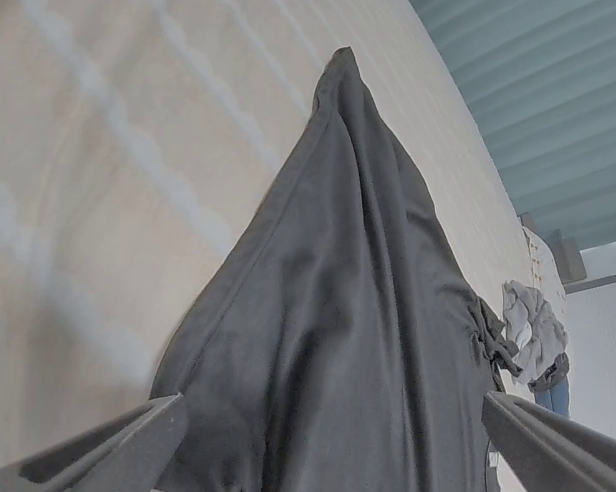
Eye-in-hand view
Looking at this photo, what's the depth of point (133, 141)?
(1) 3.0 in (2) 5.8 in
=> (2)
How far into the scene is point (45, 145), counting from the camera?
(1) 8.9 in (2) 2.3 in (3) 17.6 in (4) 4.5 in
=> (4)
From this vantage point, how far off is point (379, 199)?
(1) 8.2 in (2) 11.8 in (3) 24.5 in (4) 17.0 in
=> (2)
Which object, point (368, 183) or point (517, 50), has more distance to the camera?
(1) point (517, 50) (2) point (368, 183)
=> (1)
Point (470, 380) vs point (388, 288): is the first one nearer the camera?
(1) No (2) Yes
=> (1)
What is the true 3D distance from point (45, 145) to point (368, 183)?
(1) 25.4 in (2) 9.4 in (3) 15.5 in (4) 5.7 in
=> (2)
